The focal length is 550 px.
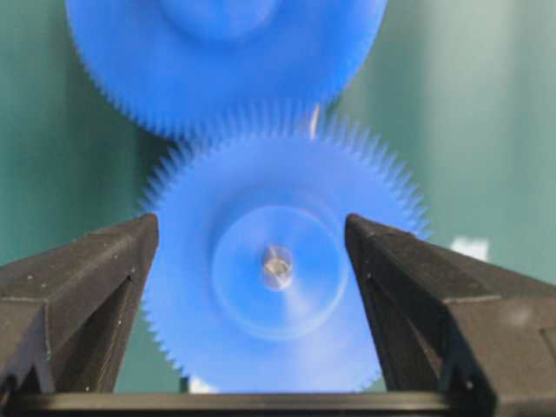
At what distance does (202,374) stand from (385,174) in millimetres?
115

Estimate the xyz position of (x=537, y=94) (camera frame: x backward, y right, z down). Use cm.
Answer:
(-28.0, 13.7, -5.7)

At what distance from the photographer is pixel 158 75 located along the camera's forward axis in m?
0.248

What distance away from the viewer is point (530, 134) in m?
0.279

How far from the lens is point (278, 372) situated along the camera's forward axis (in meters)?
0.230

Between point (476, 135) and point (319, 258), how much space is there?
0.386 ft

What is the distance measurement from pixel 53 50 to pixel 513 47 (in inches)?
9.68

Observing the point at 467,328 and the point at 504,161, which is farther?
the point at 504,161

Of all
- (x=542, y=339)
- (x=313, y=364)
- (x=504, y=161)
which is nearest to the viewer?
(x=542, y=339)

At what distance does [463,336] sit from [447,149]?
8.21 inches

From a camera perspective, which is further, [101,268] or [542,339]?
[101,268]

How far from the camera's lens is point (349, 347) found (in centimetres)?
22.8

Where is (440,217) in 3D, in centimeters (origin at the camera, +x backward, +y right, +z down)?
(-27.8, 8.7, 0.6)

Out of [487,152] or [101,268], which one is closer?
[101,268]

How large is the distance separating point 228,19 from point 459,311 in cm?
17.9

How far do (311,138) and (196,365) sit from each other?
0.353 ft

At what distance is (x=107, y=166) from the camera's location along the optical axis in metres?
0.294

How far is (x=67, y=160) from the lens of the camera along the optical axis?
0.296 m

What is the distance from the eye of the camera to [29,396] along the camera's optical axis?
9.3 cm

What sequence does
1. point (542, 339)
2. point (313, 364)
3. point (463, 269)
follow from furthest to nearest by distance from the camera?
point (313, 364) > point (463, 269) > point (542, 339)

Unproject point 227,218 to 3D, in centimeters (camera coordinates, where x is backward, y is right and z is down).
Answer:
(-23.1, -1.7, 0.6)

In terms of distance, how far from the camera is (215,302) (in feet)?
0.761

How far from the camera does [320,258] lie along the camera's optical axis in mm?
223
